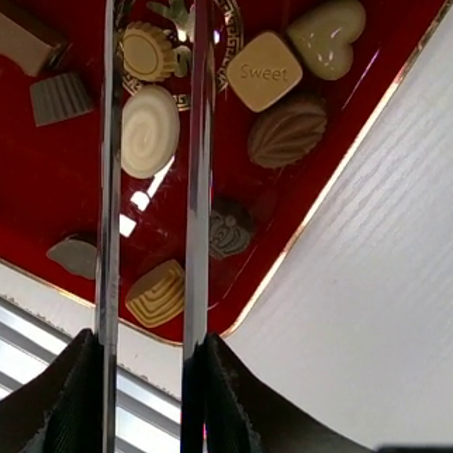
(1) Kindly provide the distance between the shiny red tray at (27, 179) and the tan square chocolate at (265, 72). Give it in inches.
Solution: 4.5 in
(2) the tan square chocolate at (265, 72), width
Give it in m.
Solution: 0.024 m
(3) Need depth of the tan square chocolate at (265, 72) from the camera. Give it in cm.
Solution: 20.9 cm
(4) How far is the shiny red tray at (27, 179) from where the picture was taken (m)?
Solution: 0.252 m
